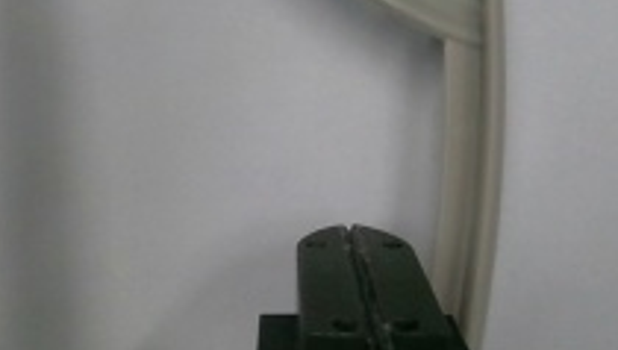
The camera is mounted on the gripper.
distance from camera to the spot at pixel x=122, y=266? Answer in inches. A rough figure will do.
I'd estimate 5 in.
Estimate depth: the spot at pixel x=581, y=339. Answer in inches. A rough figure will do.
Looks like 4 in.
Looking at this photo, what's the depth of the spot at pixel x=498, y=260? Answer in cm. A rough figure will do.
About 11 cm.
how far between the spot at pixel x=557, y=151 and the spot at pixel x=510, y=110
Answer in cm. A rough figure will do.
Around 1 cm.
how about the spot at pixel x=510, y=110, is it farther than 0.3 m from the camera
no
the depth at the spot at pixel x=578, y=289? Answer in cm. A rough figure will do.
11 cm or so.
